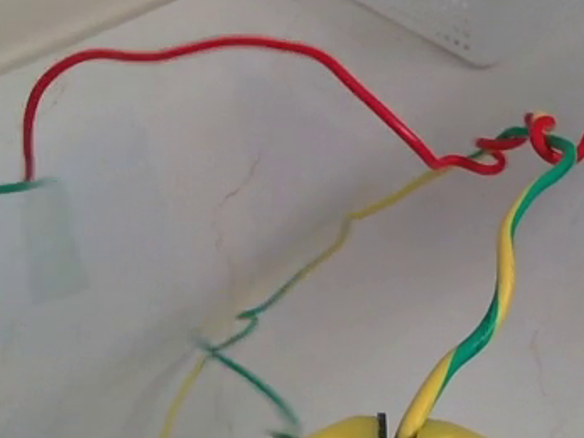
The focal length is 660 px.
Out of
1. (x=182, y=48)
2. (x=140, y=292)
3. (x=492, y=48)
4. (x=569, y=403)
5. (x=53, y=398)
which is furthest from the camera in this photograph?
(x=182, y=48)

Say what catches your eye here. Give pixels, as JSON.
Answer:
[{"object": "yellow-green striped wire", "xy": [502, 293]}, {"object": "twisted knot", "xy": [532, 135]}]

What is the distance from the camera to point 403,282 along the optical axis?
1.250 ft

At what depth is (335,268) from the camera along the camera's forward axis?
0.39 metres

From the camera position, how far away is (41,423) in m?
0.34

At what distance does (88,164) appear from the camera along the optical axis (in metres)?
0.47

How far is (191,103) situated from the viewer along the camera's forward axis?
0.51 metres

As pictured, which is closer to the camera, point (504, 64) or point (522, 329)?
point (522, 329)

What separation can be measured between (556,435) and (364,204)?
0.18m

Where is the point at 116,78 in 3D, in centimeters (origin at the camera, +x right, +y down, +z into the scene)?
(-13.4, -10.9, 53.3)

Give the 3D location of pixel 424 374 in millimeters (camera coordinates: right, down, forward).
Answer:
(69, 81, 340)

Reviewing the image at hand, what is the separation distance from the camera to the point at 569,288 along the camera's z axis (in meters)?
0.37

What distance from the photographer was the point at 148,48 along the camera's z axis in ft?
1.84

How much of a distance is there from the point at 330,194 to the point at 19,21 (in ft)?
1.03

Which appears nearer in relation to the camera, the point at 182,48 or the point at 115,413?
the point at 115,413

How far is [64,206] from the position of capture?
17.30 inches

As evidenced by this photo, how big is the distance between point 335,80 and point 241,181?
0.427 ft

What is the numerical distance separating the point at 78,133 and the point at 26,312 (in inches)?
6.04
